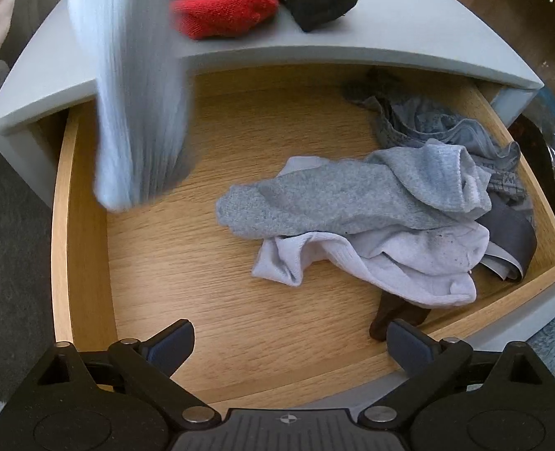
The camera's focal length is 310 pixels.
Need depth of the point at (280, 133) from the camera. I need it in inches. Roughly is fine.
The point at (280, 133) sits about 11 inches away.
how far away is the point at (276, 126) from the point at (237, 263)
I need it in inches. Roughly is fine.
5 inches or so.
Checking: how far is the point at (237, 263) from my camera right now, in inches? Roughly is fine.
It's roughly 8 inches from the lens.
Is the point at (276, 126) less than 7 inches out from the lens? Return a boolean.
False
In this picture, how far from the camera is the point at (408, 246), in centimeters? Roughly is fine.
Looks like 19 centimeters.
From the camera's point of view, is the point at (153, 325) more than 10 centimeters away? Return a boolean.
True
